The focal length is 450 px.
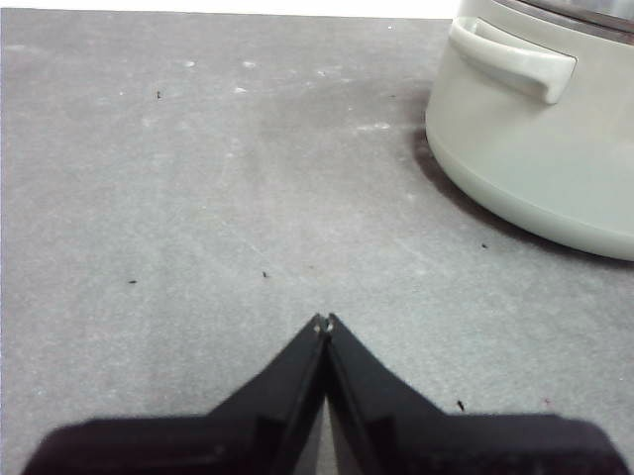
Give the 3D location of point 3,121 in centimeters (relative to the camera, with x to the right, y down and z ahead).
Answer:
(-25.6, -9.4, 36.0)

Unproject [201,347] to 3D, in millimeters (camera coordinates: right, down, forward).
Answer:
(-59, 53, 218)

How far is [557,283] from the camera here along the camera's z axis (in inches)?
10.78

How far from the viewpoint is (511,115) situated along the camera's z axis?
0.843 ft

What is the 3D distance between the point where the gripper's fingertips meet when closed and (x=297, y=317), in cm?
10.7

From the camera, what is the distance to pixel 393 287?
10.25 inches

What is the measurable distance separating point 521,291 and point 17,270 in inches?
11.15

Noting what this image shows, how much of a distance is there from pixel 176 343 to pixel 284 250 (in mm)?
86

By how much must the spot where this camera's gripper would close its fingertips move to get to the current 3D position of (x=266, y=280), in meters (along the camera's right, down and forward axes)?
(-0.033, -0.003, 0.123)

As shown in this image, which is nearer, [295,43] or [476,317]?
[476,317]

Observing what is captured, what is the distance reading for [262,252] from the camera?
27.2 centimetres

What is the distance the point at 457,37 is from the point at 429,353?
0.558 ft

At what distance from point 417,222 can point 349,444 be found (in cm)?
23.4

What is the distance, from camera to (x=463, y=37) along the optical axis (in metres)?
0.240

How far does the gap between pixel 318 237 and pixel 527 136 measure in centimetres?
13.6

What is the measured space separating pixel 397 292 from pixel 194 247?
0.404 ft

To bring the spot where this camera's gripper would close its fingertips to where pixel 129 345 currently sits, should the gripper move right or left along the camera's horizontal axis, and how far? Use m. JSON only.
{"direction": "left", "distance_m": 0.093}

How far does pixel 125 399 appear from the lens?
0.196 meters

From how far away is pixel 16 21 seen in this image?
54.0cm

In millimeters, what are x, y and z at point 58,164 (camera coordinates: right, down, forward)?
(-189, -52, 321)

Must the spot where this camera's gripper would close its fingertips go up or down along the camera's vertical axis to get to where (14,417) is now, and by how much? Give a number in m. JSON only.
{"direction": "down", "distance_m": 0.047}

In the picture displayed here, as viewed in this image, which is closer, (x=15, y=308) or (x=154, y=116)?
(x=15, y=308)

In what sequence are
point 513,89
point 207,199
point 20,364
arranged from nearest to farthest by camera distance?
1. point 20,364
2. point 513,89
3. point 207,199

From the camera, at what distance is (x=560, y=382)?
0.221 meters

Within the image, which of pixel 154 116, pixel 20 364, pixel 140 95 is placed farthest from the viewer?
pixel 140 95

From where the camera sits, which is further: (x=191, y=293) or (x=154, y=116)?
(x=154, y=116)

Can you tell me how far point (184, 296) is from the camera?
0.792 ft
